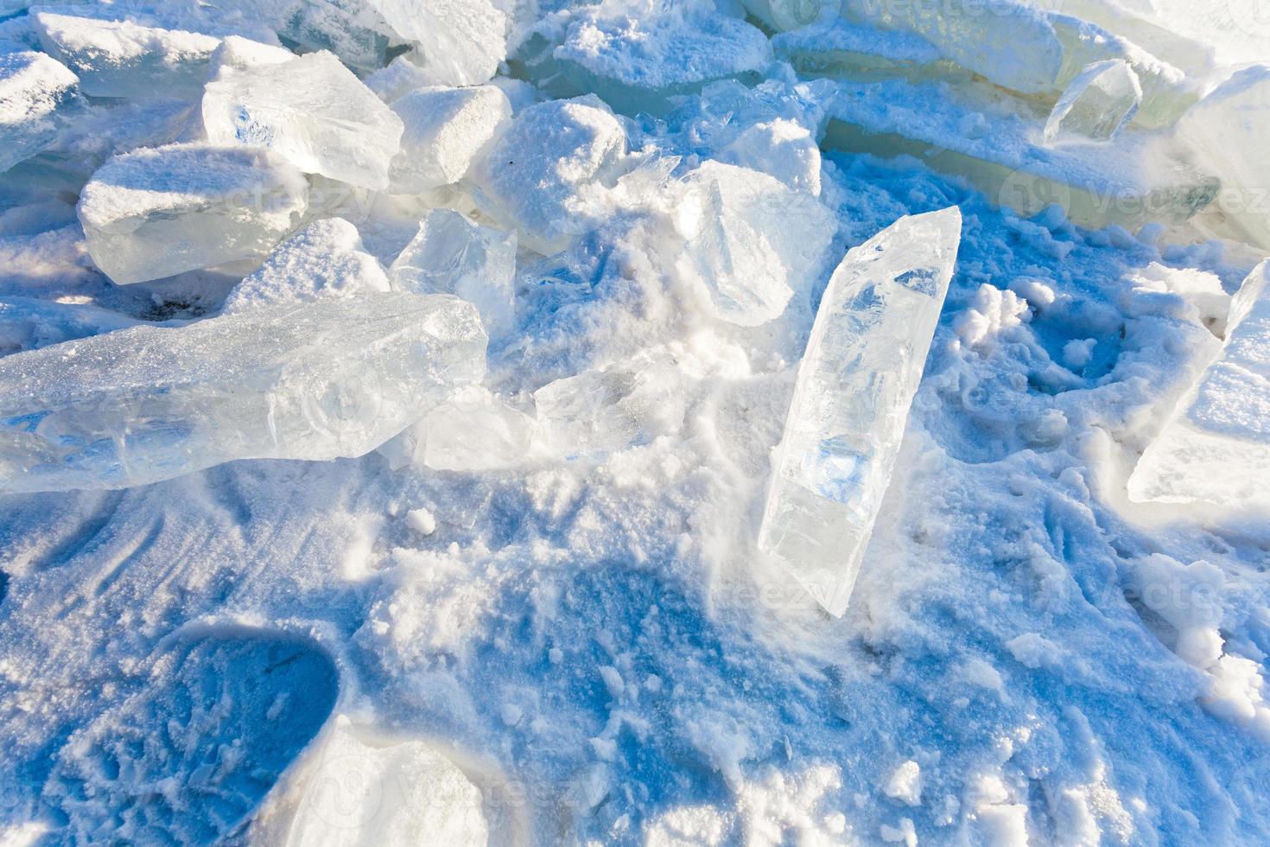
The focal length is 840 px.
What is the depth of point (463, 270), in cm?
123.5
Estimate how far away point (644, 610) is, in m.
0.92
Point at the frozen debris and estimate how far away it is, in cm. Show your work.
Location: (857, 402)
Edges: (800, 581), (918, 215)
Apparent span = √((918 - 800)² + (581 - 215)²) = 385 px
Physical span ≈ 44.0 cm
Distance = focal length · physical span / apparent span = 840 · 44.0 / 385 = 96.0 cm
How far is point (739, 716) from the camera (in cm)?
83.4
